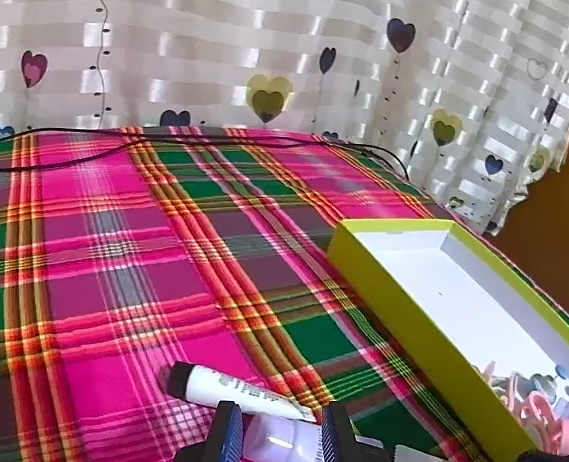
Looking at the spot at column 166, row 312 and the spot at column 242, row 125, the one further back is the spot at column 242, row 125.
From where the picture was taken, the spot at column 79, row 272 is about 233 millimeters away.
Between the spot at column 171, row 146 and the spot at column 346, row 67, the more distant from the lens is the spot at column 346, row 67.
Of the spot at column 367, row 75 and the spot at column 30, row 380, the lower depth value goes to the spot at column 30, row 380.
